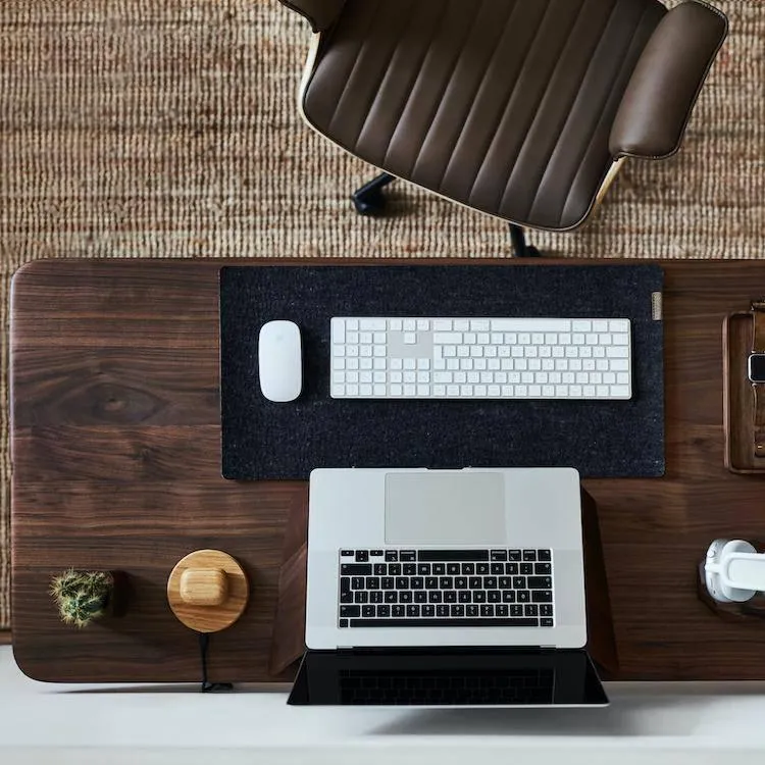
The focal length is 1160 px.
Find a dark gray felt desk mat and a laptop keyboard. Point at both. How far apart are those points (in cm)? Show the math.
Dark gray felt desk mat: pixel (431, 421), depth ≈ 164.4 cm
Laptop keyboard: pixel (446, 588), depth ≈ 151.8 cm
Difference across the image ≈ 21.3 cm
Depth difference = 164.4 - 151.8 = 12.6 cm
Distance = √(difference across the image² + depth difference²) = √(21.3² + 12.6²) = 24.7 cm
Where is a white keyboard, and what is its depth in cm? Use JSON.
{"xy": [481, 358], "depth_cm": 163.2}
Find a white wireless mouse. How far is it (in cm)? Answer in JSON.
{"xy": [281, 361], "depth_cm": 162.0}
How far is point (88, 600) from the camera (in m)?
1.533
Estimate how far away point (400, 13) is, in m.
1.727
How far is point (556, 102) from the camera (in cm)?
174.3
